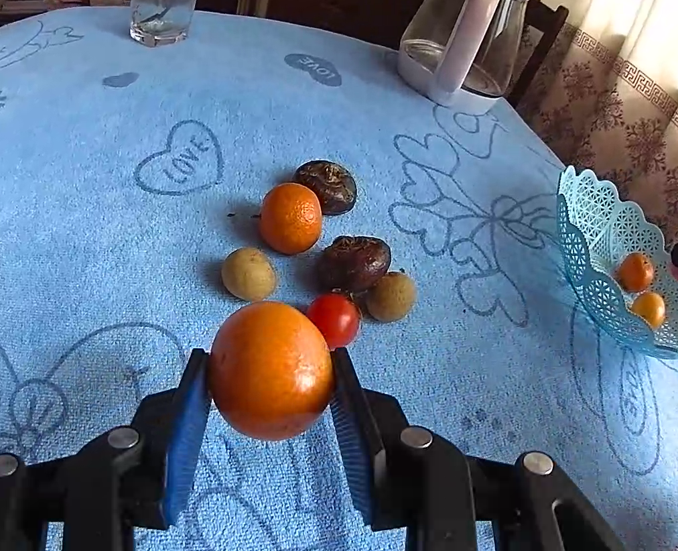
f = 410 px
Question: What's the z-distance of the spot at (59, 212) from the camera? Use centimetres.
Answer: 19.4 centimetres

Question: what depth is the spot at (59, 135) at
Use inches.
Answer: 9.0 inches

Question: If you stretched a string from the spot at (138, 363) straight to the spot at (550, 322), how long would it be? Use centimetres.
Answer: 27.1 centimetres

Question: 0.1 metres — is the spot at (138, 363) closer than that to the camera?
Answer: nope

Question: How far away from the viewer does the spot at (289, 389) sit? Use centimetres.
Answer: 10.2 centimetres

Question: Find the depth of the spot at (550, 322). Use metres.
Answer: 0.278 metres

